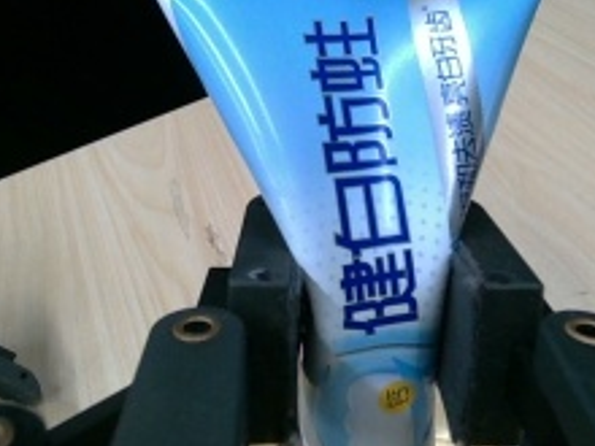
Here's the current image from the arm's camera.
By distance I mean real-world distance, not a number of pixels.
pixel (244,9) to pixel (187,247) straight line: 9.1 inches
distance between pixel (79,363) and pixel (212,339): 8.9 inches
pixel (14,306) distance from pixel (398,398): 10.5 inches
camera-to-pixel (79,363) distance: 10.6 inches
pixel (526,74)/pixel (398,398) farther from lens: pixel (526,74)
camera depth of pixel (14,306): 11.8 inches
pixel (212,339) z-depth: 2.7 inches
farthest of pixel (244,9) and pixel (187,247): pixel (187,247)
